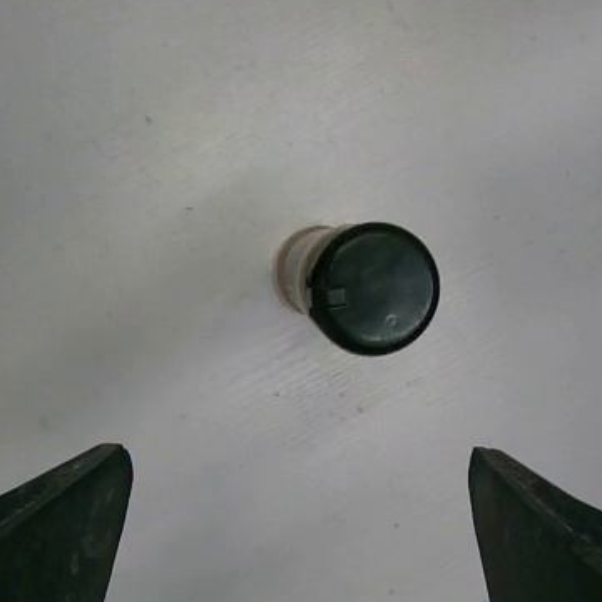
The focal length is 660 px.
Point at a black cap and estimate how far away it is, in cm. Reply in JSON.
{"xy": [375, 281], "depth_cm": 19.4}
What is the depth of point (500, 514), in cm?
12.4
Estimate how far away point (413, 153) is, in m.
0.293
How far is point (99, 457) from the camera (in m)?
0.135
